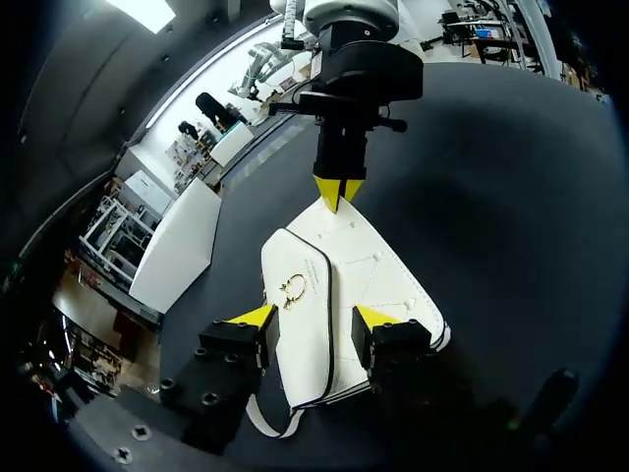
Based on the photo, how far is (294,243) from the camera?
229 millimetres

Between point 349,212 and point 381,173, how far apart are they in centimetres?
14.4

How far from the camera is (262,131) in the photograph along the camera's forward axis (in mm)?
1322

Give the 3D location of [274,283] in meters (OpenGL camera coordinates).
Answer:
(-0.042, -0.052, -0.215)

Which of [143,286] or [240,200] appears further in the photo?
[240,200]

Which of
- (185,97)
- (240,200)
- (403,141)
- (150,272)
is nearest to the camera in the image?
(403,141)

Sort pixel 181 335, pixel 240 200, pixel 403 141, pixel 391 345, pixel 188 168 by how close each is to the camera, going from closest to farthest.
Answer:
pixel 391 345 → pixel 403 141 → pixel 181 335 → pixel 240 200 → pixel 188 168

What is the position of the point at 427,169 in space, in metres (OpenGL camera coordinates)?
(0.160, 0.092, -0.254)

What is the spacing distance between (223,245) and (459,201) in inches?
20.23

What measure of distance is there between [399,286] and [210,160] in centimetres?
578.1

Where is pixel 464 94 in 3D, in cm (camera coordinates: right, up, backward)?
(34.1, 31.7, -29.6)

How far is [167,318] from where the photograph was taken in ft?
1.624

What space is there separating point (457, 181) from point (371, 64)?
188 millimetres

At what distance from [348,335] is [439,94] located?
542 mm

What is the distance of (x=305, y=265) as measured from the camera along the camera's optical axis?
7.78 inches

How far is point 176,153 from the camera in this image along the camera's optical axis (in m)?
4.538

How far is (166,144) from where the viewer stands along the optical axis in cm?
428.9

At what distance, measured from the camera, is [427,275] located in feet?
0.583

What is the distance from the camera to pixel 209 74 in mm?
3569

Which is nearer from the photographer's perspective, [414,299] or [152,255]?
[414,299]

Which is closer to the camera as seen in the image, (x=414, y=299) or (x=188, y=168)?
(x=414, y=299)

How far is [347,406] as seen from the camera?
140 millimetres

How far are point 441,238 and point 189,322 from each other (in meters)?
0.513
